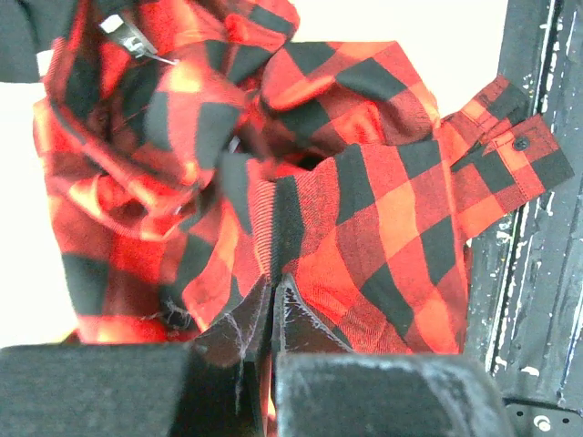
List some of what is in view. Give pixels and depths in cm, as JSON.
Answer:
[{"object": "shirt", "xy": [364, 209], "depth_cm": 20.9}]

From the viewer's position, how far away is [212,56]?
26.6 centimetres

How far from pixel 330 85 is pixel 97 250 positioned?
20.7 centimetres

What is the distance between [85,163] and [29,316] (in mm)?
317

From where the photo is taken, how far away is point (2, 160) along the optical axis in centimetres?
38.8

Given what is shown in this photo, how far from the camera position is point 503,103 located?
289 mm

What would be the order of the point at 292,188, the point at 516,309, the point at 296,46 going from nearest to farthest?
the point at 292,188, the point at 296,46, the point at 516,309

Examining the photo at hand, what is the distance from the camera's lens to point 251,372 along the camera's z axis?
0.211 ft

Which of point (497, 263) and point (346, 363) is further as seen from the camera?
point (497, 263)

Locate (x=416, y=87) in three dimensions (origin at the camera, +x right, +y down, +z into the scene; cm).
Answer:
(9.3, -10.3, 27.2)

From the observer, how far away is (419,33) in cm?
29.8

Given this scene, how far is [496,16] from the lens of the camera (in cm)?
28.7

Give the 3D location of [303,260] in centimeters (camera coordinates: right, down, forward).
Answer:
(0.3, 1.8, 16.1)

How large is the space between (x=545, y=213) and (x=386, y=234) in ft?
0.619

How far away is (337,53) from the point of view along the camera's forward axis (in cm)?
28.6

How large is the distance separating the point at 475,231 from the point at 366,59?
178mm

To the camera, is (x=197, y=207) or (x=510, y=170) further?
(x=510, y=170)

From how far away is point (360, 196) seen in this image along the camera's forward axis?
20.9 centimetres
